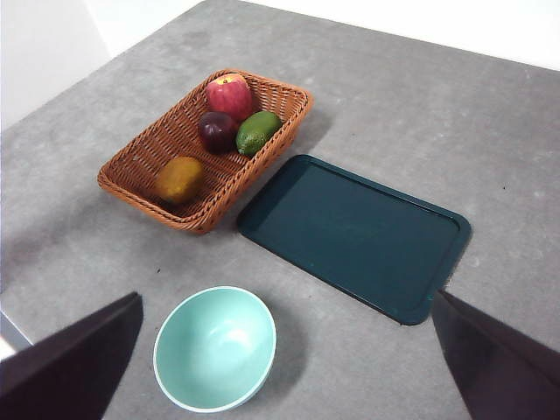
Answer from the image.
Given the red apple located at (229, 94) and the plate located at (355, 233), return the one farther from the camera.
red apple
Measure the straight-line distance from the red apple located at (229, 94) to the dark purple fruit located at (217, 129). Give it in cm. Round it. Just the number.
7
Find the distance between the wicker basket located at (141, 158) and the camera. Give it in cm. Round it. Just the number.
58
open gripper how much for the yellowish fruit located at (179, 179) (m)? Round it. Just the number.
0.06
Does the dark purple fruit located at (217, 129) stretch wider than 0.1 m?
No
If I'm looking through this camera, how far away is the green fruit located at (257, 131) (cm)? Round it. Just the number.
56
